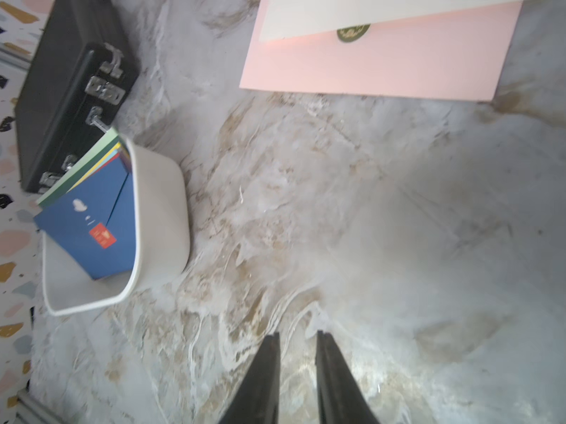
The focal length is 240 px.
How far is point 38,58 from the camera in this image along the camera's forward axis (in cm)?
44.3

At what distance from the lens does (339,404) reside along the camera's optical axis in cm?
6.0

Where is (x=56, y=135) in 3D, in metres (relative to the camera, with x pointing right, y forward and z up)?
(-0.350, 0.393, 0.111)

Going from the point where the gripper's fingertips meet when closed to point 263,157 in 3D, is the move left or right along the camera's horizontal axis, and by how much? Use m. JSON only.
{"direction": "left", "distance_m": 0.025}

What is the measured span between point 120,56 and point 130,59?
2.2 centimetres

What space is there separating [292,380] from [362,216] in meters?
0.140

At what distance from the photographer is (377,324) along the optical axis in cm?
16.5

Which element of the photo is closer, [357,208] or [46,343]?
[357,208]

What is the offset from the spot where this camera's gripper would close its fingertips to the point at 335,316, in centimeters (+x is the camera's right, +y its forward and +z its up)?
(3.4, 8.7, -2.6)

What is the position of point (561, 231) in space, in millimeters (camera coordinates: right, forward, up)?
(150, 117, -10)

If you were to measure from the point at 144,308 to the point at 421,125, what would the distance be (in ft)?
1.213

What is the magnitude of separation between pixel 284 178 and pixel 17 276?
0.756 meters

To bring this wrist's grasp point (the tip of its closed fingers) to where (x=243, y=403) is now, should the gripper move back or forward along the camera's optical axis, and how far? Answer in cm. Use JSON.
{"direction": "back", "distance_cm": 3.3}

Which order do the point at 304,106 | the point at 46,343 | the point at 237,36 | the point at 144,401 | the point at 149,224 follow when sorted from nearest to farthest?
the point at 304,106 < the point at 149,224 < the point at 237,36 < the point at 144,401 < the point at 46,343

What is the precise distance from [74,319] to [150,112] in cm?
36.9

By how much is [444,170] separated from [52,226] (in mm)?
462

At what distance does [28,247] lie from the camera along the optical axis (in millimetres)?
627

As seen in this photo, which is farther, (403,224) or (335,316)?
(335,316)

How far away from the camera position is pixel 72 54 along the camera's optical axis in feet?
1.144

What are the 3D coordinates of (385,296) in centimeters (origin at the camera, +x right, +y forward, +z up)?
(7.3, 16.3, -5.6)

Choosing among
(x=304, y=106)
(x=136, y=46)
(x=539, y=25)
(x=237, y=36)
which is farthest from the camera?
(x=136, y=46)

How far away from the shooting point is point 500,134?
134mm

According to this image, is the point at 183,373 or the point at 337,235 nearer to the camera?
the point at 337,235

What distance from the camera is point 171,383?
28.6 cm

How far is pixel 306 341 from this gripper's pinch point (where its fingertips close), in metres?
0.111

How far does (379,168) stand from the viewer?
6.75 inches

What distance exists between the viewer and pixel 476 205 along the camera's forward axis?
0.138 metres
